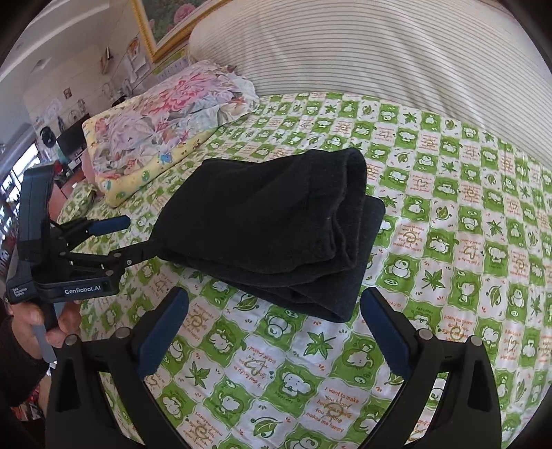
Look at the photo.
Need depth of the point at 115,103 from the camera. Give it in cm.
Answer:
roughly 160.7 centimeters
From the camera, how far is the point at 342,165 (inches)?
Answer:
roughly 5.9 inches
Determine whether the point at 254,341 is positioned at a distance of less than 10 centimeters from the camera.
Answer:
no
